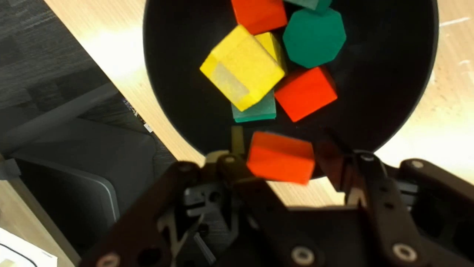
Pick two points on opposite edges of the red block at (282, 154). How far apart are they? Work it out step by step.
Actual span ≈ 2.7 cm
Edge pixels: (277, 181), (286, 136)
Span in the image = sqrt((286 - 277)^2 + (181 - 136)^2) = 46 px
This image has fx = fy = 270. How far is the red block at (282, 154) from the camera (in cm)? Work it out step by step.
Distance from the camera = focal length * actual span / span in the image = 270 * 2.7 / 46 = 15.8 cm
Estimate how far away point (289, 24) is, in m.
0.175
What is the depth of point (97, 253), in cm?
7.4
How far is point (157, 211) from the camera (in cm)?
9.0
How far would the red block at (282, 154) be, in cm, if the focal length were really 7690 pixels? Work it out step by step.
Distance from the camera = focal length * actual span / span in the image = 7690 * 2.7 / 46 = 451.4 cm
